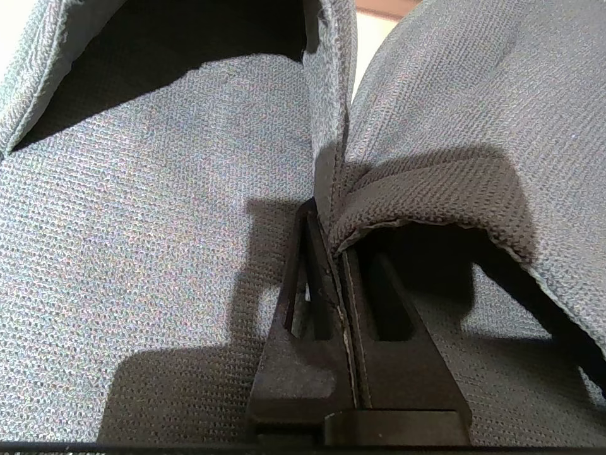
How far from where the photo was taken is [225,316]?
96 mm

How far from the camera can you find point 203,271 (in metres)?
0.099

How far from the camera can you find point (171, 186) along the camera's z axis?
0.105 metres

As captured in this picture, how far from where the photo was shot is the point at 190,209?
0.343ft

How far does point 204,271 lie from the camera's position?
9.9 cm

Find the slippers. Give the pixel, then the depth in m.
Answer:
[146, 253], 0.097 m
